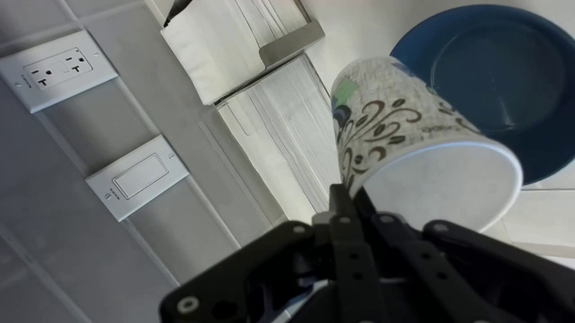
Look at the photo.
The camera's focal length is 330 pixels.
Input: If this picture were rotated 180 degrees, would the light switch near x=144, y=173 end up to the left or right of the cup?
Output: Right
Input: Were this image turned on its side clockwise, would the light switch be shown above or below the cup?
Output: Above
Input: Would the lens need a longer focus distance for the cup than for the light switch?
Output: No
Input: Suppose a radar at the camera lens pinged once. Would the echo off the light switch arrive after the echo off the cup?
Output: Yes
